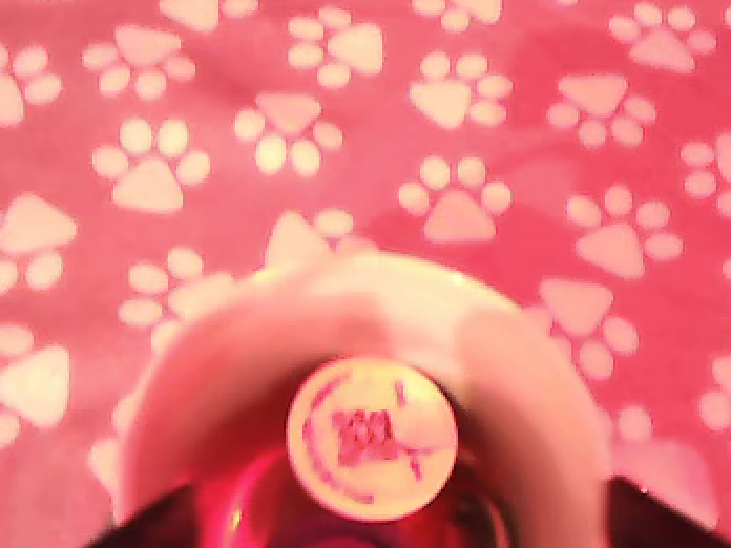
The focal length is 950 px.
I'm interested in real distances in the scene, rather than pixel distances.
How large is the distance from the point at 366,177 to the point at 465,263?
0.131 feet

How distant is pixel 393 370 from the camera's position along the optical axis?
0.20 meters

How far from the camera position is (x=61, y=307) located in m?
0.25

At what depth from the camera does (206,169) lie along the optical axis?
0.28 m

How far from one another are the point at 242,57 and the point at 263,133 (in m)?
0.03

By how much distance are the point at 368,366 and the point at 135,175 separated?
0.369 feet

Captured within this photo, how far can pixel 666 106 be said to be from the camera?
30.7cm

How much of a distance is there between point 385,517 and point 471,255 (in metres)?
0.11

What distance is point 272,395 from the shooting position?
0.660 feet

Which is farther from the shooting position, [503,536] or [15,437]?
[15,437]

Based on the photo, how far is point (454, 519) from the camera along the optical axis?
20.6 centimetres

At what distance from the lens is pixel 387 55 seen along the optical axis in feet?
1.01

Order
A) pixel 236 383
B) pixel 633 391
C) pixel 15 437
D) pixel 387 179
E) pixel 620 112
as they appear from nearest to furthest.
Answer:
pixel 236 383 < pixel 15 437 < pixel 633 391 < pixel 387 179 < pixel 620 112

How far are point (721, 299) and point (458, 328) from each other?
0.12 metres

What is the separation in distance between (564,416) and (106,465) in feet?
0.39

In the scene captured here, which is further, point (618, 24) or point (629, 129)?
point (618, 24)

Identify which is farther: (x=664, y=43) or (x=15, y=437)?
(x=664, y=43)

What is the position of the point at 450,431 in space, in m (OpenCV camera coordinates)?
(0.017, 0.032, 0.192)

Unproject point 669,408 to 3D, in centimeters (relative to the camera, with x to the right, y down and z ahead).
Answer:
(8.0, 3.6, 25.2)

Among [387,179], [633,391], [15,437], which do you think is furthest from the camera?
[387,179]

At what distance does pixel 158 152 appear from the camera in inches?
10.96

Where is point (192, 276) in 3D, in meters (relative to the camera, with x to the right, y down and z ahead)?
(-0.047, 0.001, 0.258)

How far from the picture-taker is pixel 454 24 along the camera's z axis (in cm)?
31.7
